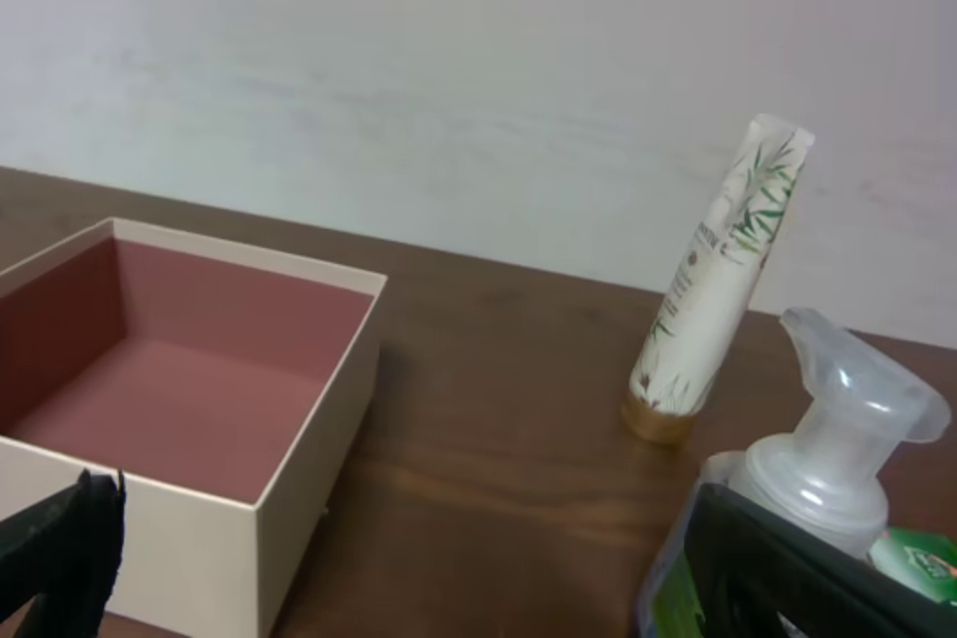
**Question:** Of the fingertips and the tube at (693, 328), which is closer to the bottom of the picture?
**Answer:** The fingertips

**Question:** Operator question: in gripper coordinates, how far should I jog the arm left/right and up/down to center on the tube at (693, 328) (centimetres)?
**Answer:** Right by 16.9 cm and down by 7.4 cm

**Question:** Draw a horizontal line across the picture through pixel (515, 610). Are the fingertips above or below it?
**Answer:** Above

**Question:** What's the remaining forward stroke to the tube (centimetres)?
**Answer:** 23.2 cm

